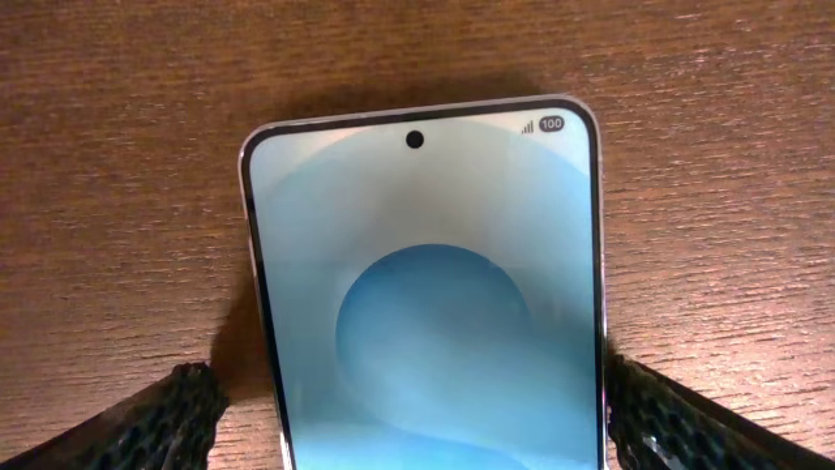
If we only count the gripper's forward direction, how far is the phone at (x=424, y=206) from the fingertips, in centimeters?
0.9 cm ahead.
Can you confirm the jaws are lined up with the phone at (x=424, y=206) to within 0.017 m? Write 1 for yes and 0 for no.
0
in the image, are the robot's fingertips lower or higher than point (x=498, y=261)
The robot's fingertips are lower in the image.
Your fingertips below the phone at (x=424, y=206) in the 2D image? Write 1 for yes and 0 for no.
1.
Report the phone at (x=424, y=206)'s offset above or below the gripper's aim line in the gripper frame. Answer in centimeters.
Move 4.0 cm up.
